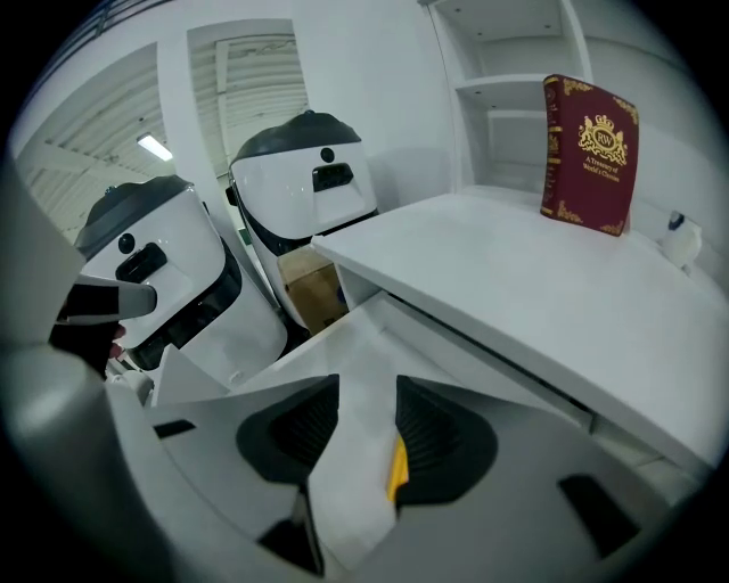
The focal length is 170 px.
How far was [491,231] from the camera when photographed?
6.40 inches

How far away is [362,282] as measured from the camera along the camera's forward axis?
0.289 metres

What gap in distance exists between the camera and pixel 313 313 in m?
0.400

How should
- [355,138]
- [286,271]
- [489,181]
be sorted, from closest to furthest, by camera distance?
1. [286,271]
2. [489,181]
3. [355,138]

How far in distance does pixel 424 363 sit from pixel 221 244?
737 millimetres

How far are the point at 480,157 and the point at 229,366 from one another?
107.3 centimetres

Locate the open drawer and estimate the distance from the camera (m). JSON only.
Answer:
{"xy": [366, 342], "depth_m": 0.318}

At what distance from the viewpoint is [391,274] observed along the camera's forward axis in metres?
0.126

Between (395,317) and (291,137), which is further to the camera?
(291,137)

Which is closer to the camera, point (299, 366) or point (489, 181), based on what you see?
point (299, 366)

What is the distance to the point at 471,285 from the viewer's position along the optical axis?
10.4 centimetres

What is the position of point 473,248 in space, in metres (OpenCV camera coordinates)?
(0.094, -0.038, 0.139)

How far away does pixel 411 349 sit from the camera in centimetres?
29.5

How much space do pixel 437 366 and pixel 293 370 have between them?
0.742 ft

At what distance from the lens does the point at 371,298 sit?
29.7 cm

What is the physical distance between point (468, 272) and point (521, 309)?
0.044m

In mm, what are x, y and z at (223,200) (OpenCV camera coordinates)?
(-928, -577, 835)

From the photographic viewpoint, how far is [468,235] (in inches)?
6.40
